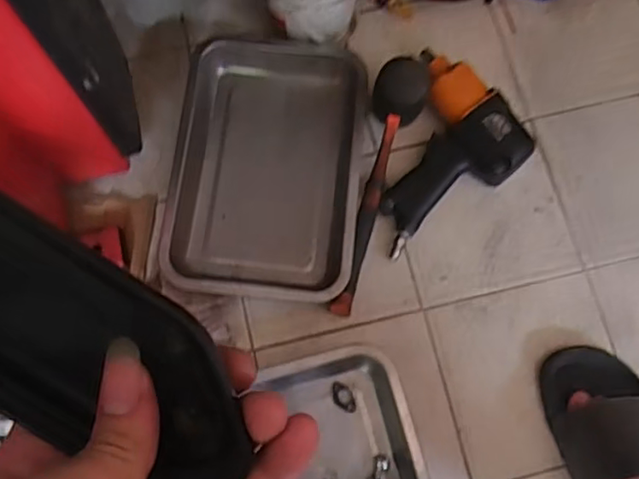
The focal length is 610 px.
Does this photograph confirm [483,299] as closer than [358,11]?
Yes

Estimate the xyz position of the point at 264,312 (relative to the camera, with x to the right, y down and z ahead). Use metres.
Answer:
(-0.064, 0.085, 0.711)

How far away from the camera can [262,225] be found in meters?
0.734

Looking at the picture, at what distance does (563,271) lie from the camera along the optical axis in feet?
2.387

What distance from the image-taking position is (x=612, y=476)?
617 millimetres

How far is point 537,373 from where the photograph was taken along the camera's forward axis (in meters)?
0.689

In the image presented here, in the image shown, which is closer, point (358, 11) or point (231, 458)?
point (231, 458)

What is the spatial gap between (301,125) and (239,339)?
276 millimetres

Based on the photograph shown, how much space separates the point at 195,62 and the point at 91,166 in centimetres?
17.9

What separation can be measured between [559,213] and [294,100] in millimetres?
357

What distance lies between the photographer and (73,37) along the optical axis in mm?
486

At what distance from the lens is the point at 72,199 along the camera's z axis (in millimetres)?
716

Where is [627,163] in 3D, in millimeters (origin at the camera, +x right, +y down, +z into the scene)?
(385, -95, 763)

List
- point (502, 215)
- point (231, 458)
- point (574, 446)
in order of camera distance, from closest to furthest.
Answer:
point (231, 458) → point (574, 446) → point (502, 215)

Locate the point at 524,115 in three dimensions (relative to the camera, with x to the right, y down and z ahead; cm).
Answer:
(26.3, -15.9, 78.3)

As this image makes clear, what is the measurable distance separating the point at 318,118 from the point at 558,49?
1.095 feet

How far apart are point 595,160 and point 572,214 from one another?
7.9cm

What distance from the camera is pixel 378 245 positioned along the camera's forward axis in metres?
0.716

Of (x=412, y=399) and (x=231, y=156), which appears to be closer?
(x=412, y=399)

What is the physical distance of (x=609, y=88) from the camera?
0.788m

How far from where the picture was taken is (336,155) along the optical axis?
754mm

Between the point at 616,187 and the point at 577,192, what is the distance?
0.050 meters

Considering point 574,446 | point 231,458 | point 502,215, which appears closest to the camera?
point 231,458
